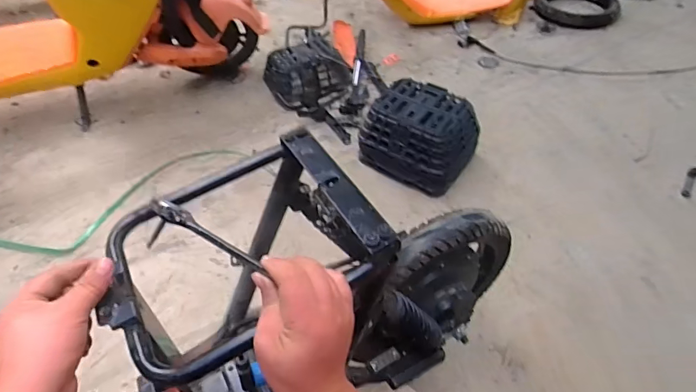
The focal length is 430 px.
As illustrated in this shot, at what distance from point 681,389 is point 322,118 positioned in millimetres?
1250

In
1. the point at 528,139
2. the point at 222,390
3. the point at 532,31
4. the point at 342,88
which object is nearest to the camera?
the point at 222,390

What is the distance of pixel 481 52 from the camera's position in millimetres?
1799

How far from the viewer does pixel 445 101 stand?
1.28 metres

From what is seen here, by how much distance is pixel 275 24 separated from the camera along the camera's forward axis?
2029mm

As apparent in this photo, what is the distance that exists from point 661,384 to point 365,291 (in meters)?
1.00

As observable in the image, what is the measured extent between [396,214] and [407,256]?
605 millimetres

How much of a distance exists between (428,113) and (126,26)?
3.316 feet

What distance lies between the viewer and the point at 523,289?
1.10 metres

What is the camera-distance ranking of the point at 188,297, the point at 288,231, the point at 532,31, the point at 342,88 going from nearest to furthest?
1. the point at 188,297
2. the point at 288,231
3. the point at 342,88
4. the point at 532,31

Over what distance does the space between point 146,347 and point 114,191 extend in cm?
112.4

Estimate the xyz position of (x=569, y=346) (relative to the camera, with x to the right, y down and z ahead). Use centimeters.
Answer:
(50.9, 34.6, 102.5)

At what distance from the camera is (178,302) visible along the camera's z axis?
3.674 ft

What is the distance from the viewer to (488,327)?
103.8 centimetres

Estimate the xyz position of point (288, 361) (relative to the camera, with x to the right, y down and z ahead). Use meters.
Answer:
(-0.048, 0.133, 0.349)

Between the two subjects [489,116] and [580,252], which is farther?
[489,116]

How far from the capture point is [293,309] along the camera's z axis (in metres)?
0.35

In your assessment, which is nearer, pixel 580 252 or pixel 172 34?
pixel 580 252

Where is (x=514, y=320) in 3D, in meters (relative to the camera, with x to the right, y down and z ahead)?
(0.402, 0.301, 1.072)

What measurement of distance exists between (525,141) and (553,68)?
0.58 meters

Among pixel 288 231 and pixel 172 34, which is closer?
pixel 288 231

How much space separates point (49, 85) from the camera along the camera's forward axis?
1464 millimetres

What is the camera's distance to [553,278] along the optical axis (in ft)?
3.70
